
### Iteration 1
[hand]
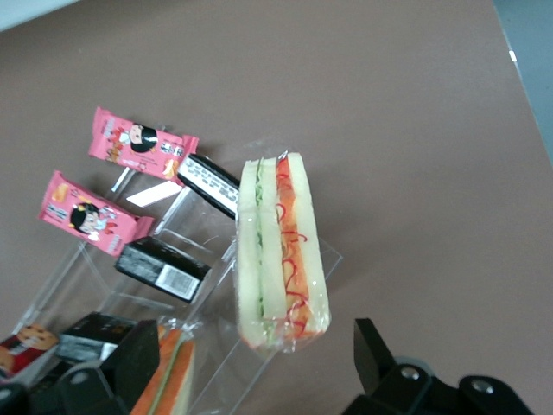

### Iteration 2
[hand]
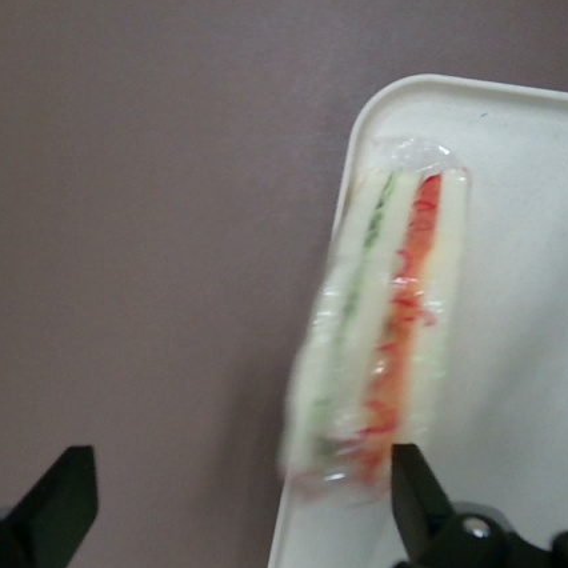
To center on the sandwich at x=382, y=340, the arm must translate right.
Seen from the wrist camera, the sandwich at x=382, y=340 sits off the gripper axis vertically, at 0.6 inches up.
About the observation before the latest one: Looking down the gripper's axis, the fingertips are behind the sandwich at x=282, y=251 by 2.2 inches.
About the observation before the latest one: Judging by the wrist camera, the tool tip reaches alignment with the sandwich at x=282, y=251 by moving up.
